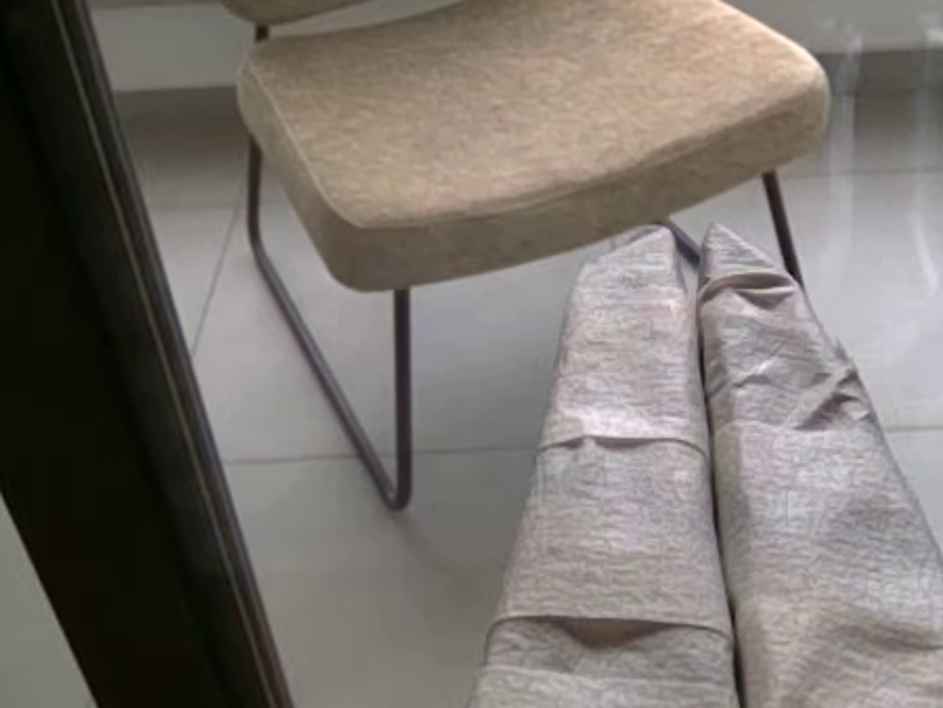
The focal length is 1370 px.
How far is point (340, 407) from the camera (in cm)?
176.4
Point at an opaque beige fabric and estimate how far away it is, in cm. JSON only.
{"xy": [499, 126], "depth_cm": 155.7}
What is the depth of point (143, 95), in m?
2.263
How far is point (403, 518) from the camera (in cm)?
165.1
